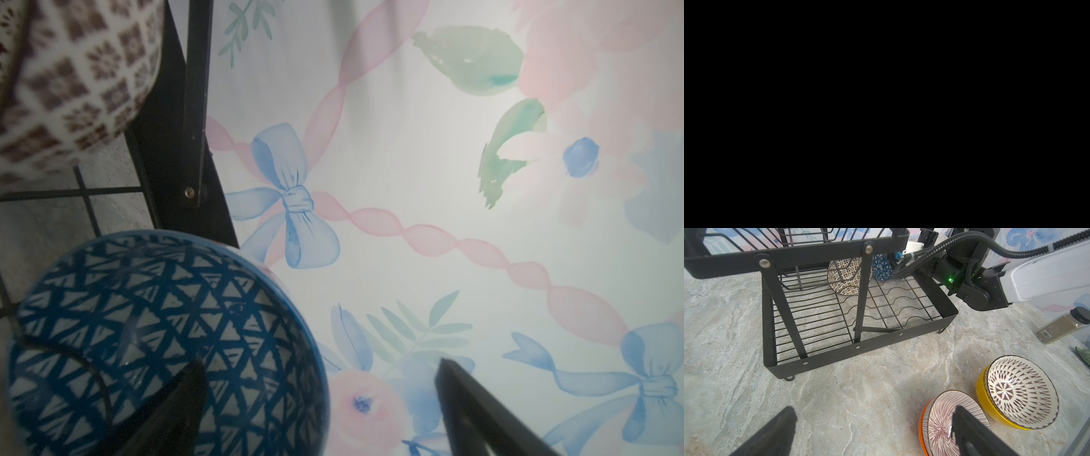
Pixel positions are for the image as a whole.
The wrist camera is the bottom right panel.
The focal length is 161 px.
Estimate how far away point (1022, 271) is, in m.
0.242
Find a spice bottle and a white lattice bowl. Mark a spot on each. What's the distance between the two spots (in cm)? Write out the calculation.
Spice bottle: at (1064, 326), depth: about 41.5 cm
White lattice bowl: at (1019, 393), depth: about 31.9 cm
Gap across the image: about 23.6 cm
Depth gap = 41.5 - 31.9 = 9.6 cm
Straight-line distance = sqrt(gap across the image^2 + depth gap^2) = sqrt(23.6^2 + 9.6^2) = 25.5 cm
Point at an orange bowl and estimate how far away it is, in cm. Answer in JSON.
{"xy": [920, 430], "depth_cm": 24.9}
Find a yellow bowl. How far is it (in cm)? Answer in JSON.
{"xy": [983, 398], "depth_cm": 30.3}
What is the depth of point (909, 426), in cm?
30.0
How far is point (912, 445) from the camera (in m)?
0.285
